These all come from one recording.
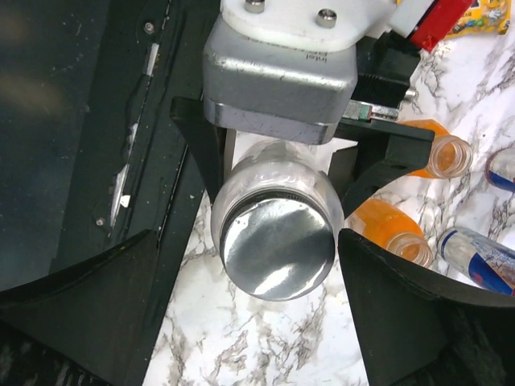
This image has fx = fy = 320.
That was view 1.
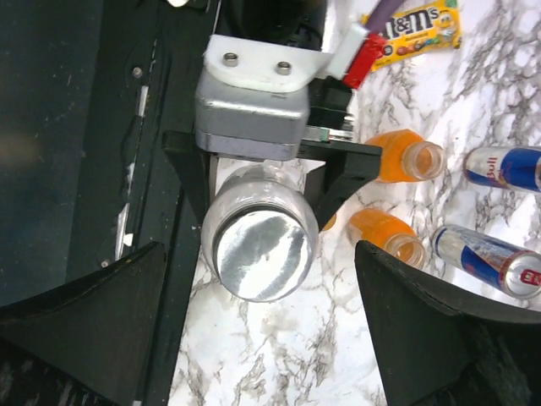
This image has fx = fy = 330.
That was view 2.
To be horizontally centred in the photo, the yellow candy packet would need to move left.
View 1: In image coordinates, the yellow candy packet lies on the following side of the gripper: right.
